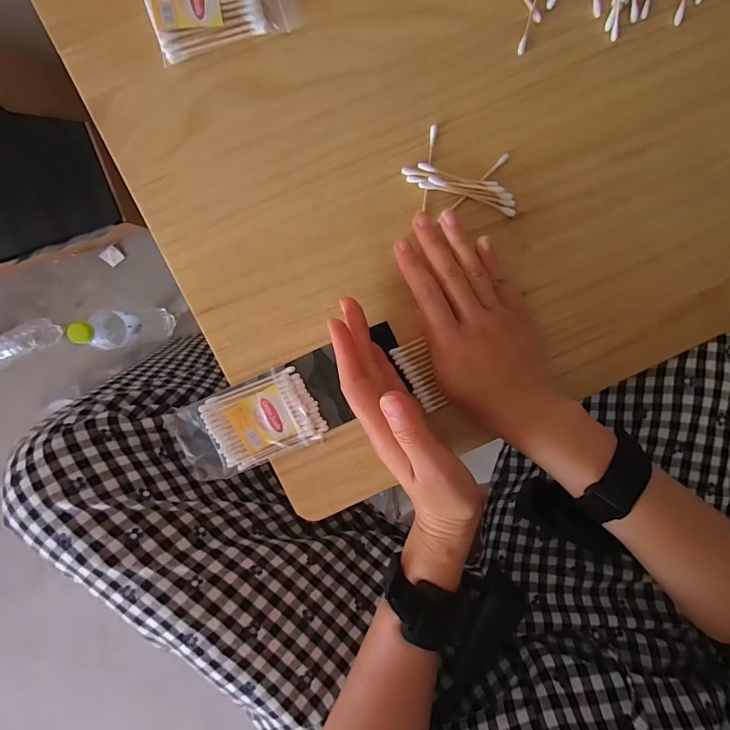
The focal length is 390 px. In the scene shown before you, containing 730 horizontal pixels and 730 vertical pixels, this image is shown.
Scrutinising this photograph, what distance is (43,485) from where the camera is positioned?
29.9 cm

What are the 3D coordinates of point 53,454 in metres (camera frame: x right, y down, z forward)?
(-0.222, 0.062, 0.304)

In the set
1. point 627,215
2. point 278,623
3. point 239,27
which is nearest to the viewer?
point 239,27

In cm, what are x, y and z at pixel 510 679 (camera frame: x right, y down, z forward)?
(11.2, 23.6, 29.8)

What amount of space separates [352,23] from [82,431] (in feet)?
1.181

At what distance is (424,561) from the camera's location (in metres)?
0.259

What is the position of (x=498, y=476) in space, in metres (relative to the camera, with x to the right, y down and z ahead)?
(0.139, 0.113, 0.393)

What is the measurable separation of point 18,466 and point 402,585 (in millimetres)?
290

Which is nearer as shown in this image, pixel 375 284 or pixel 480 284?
pixel 480 284

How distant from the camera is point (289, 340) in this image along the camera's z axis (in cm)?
30.4

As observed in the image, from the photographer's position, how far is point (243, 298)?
300 millimetres

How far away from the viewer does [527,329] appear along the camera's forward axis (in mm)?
279

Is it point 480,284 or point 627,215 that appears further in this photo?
point 627,215

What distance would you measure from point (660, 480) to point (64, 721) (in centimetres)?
160.8

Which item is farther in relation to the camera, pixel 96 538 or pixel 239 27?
pixel 96 538

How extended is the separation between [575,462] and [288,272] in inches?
9.65

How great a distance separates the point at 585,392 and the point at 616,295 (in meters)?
0.084

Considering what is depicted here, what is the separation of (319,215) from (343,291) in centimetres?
5.9

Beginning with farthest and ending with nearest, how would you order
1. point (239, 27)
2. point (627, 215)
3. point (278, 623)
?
point (278, 623) > point (627, 215) > point (239, 27)

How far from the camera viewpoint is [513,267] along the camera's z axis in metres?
0.288

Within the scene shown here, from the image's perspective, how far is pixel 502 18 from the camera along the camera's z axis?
25.5cm

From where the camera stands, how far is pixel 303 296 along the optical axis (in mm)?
297

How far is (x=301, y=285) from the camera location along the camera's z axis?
296mm
